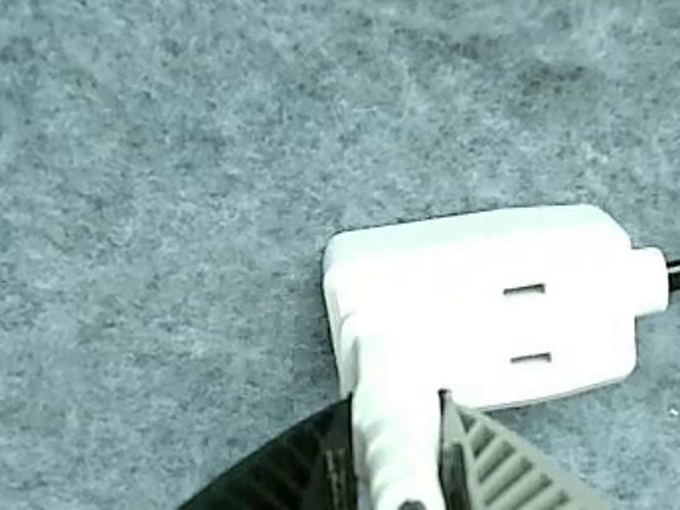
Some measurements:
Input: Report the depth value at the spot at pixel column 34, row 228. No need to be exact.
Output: Approximately 15 centimetres.
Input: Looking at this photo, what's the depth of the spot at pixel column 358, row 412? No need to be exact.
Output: Roughly 13 centimetres.
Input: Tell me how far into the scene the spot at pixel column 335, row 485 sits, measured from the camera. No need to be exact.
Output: I'd estimate 12 centimetres.
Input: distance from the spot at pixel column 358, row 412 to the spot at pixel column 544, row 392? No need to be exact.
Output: Somewhere around 3 centimetres.
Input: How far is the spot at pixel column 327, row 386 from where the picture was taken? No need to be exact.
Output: That's 16 centimetres.
